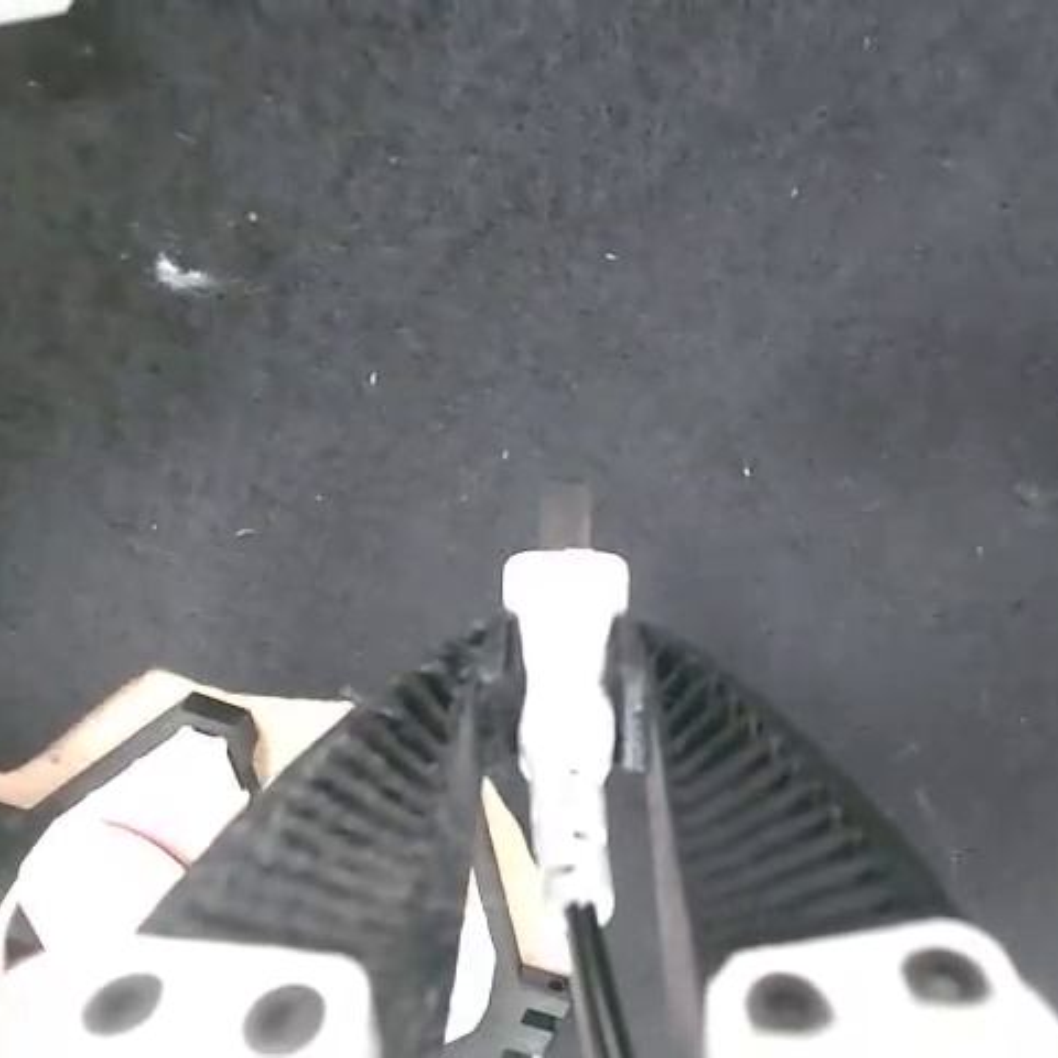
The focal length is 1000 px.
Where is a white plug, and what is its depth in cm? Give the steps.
Location: (563, 602)
Endpoints: (566, 549), (566, 904)
Apparent size = 904 − 549 = 355 px
True size ≈ 4.3 cm
Depth = focal length × true size ÷ apparent size = 1000 × 4.3 ÷ 355 = 12.1 cm
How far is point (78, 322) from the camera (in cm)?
17.6
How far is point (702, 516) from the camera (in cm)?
18.9
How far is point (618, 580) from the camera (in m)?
0.132
